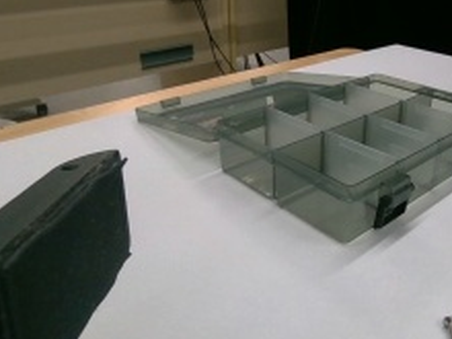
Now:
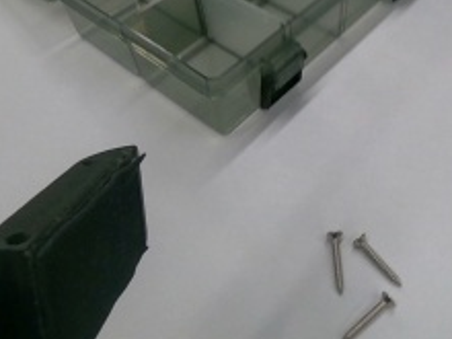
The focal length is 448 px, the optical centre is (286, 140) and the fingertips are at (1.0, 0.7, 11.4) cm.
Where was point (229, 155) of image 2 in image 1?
[348, 258]
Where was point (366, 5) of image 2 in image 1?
[450, 171]
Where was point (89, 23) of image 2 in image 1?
[239, 156]
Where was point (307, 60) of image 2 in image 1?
[411, 198]
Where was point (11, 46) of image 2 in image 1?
[169, 172]
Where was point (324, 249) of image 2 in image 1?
[441, 333]
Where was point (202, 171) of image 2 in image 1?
[326, 268]
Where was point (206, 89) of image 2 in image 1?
[343, 194]
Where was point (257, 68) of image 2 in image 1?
[377, 190]
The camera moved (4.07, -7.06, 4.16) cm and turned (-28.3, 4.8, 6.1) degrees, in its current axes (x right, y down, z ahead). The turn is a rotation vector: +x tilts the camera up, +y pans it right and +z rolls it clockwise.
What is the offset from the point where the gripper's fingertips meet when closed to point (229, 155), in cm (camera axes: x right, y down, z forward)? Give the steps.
Match in image 1: (348, 258)
Lens distortion: small
Corrected for the turn = (348, 258) rotated by (28.3, -4.8, -6.1) degrees = (309, 27)
Shift in y = 27 - 155 = -128 px
Pixels from centre = 27 - 140 = -113 px
Depth = (focal length * move down - pixels from centre * move ahead) / shift = (448 * (-7.06) - (-113) * 4.16) / (-128) = (-3162.88 - (-470.08)) / (-128) = -2692.8 / (-128) = 21.0 cm
Right of the camera = (x - centre x) * depth / focal length = (229 - 286) * 21.0 / 448 = -2.7 cm
Down from the camera = (y - centre y) * depth / focal length = (155 - 140) * 21.0 / 448 = 0.7 cm
Offset = (right, down, depth) - fingertips = (-2.7, 0.7, 21.0) - (1.0, 0.7, 11.4) = (-3.7, 0.0, 9.6) cm
If I closed now, would that point be between the fingertips? no
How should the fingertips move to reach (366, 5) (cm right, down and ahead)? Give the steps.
Match in image 1: (450, 171)
Lens distortion: small
Corrected for the turn = (450, 171) rotated by (28.3, -4.8, -6.1) degrees = (412, -78)
Shift in y = -78 - 5 = -83 px
Pixels from centre = -78 - 140 = -218 px
Depth = (focal length * move down - pixels from centre * move ahead) / shift = (448 * (-7.06) - (-218) * 4.16) / (-83) = (-3162.88 - (-906.88)) / (-83) = -2256 / (-83) = 27.2 cm
Right of the camera = (x - centre x) * depth / focal length = (366 - 286) * 27.2 / 448 = 4.9 cm
Down from the camera = (y - centre y) * depth / focal length = (5 - 140) * 27.2 / 448 = -8.2 cm
Offset = (right, down, depth) - fingertips = (4.9, -8.2, 27.2) - (1.0, 0.7, 11.4) = (3.9, -8.9, 15.8) cm
If I closed now, would that point be between the fingertips? no
